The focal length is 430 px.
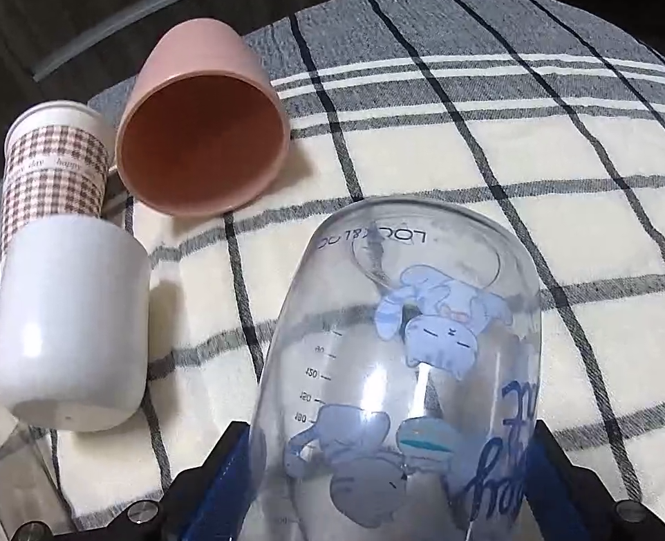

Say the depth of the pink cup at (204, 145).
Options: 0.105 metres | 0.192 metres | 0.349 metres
0.192 metres

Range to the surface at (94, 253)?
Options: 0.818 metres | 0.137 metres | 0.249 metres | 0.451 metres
0.137 metres

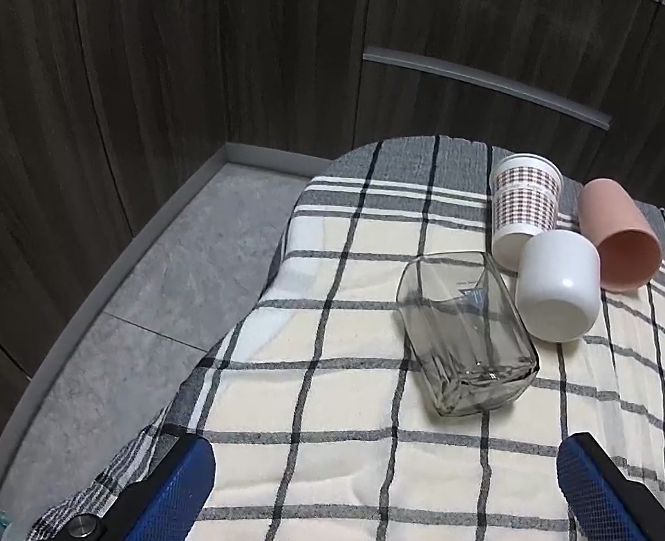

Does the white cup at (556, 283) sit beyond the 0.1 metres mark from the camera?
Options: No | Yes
Yes

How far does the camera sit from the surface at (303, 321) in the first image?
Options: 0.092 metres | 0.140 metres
0.092 metres

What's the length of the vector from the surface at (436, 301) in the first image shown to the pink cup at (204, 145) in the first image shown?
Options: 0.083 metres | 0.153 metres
0.153 metres

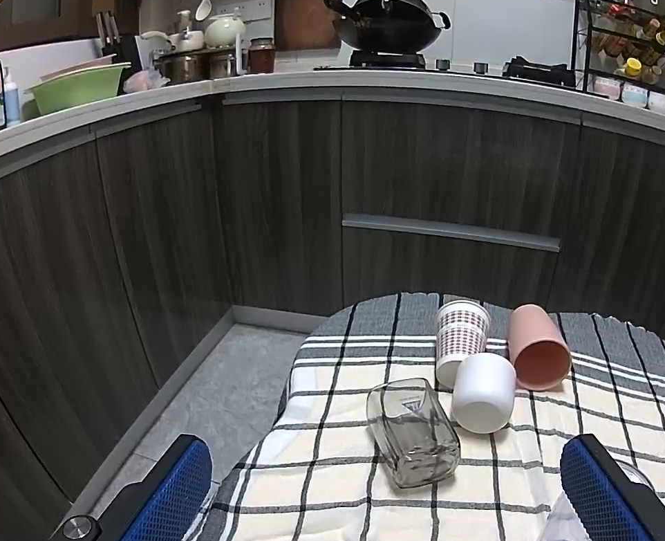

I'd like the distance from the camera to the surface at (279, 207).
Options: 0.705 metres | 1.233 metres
1.233 metres

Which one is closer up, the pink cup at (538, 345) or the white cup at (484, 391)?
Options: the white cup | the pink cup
the white cup

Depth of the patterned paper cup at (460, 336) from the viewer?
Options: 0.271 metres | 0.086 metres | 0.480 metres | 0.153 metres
0.480 metres

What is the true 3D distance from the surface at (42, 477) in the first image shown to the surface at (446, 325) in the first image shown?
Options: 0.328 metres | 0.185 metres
0.185 metres

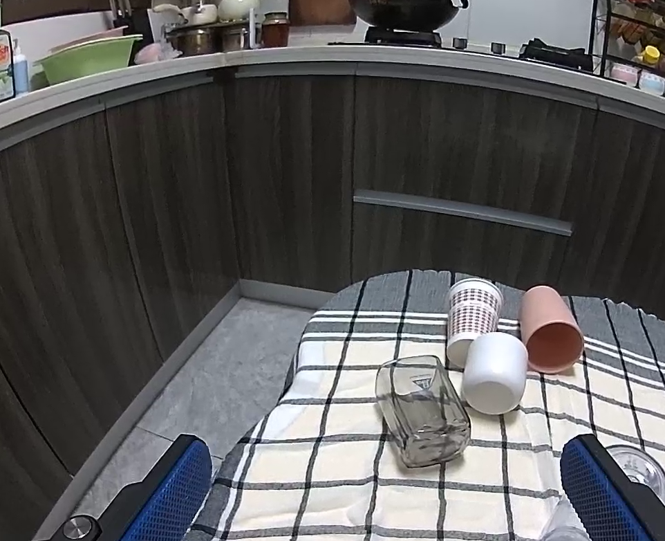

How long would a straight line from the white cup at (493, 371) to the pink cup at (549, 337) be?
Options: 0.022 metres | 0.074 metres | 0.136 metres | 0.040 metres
0.136 metres

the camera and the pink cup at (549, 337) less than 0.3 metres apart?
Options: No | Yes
No

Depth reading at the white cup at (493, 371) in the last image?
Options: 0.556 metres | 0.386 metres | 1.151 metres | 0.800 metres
0.386 metres

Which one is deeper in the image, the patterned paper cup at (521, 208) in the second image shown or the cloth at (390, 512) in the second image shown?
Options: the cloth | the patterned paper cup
the patterned paper cup

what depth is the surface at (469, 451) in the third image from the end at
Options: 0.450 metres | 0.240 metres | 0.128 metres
0.240 metres

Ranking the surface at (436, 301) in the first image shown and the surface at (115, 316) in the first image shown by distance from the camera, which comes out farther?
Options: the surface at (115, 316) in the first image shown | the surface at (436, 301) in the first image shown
the surface at (115, 316) in the first image shown

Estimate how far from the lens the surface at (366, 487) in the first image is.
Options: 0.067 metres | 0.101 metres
0.067 metres

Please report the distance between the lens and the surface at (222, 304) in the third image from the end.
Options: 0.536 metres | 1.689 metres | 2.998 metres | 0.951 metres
0.951 metres

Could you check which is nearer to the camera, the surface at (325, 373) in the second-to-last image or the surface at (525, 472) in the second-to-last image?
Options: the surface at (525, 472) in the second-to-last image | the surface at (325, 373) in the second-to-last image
the surface at (525, 472) in the second-to-last image

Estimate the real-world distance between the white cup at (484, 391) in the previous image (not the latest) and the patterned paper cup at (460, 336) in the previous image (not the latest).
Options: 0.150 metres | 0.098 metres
0.098 metres

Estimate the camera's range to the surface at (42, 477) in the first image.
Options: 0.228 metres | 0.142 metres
0.142 metres

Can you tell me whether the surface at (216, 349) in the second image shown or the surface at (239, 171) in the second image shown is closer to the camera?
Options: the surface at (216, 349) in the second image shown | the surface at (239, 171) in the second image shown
the surface at (216, 349) in the second image shown

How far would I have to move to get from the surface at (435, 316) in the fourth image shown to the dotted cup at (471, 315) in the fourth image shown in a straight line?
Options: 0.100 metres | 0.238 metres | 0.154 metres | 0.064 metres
0.100 metres

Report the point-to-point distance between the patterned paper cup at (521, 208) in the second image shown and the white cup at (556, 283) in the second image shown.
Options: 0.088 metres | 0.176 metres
0.088 metres

